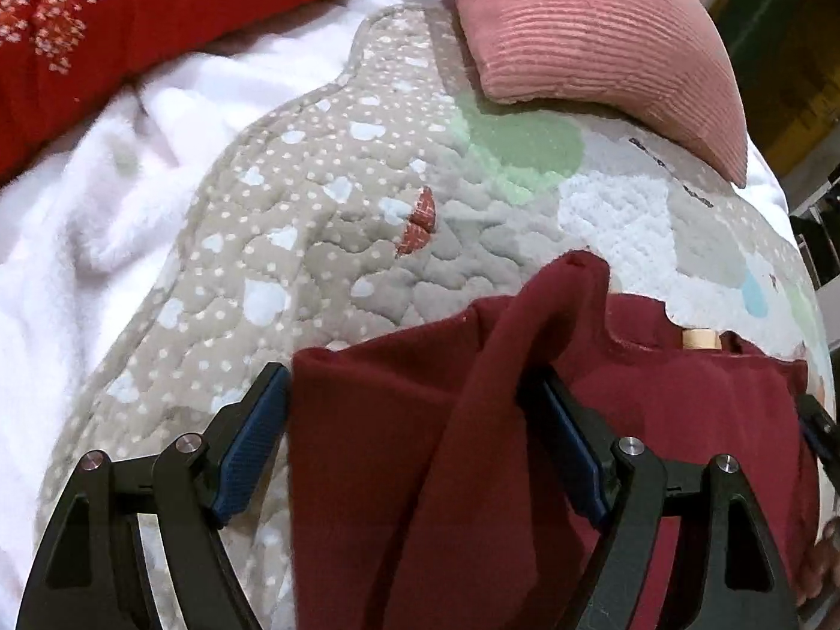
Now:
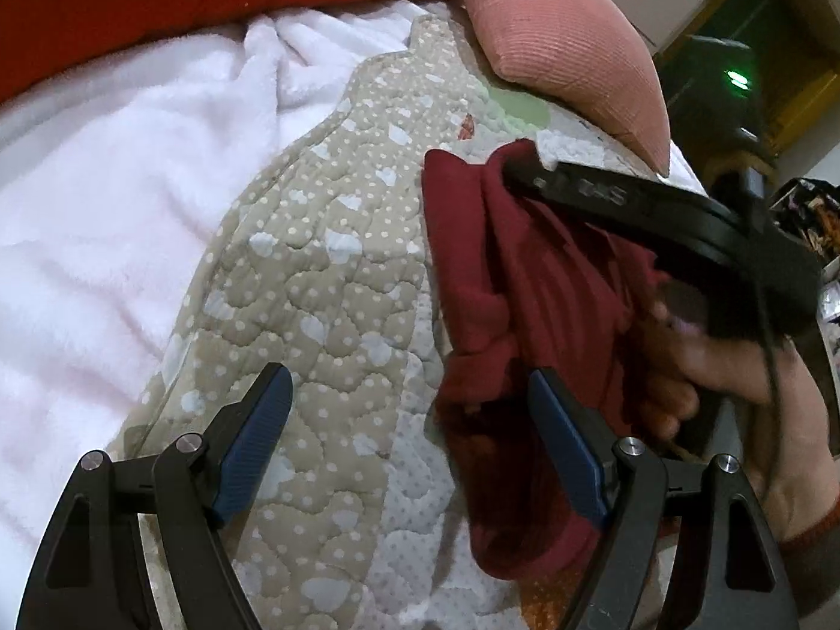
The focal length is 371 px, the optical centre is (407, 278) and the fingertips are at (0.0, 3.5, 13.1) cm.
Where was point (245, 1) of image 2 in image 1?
[72, 97]
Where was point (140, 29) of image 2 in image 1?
out of view
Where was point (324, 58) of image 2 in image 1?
[181, 150]
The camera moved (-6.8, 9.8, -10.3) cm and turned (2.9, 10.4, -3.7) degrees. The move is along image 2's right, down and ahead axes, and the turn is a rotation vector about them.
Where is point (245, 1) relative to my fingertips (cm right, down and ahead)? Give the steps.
In image 1: (72, 97)
Lens distortion: too large to triangulate
Estimated depth ~ 18.6 cm
Right of the camera ~ -11.3 cm
Down from the camera ~ -19.4 cm
Offset = (right, down, depth) - fingertips = (-11.3, -19.4, 18.6) - (0.0, 3.5, 13.1) = (-11.3, -22.9, 5.5) cm
If I closed now, would that point be between the fingertips? no
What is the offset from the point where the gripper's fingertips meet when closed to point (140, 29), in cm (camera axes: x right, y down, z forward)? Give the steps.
In image 1: out of view, so can't triangulate
Estimated depth ~ 13.6 cm
Right of the camera ~ -15.6 cm
Down from the camera ~ -14.6 cm
Offset = (right, down, depth) - fingertips = (-15.6, -14.6, 13.6) - (0.0, 3.5, 13.1) = (-15.6, -18.1, 0.5) cm
If I closed now, would that point be between the fingertips? no
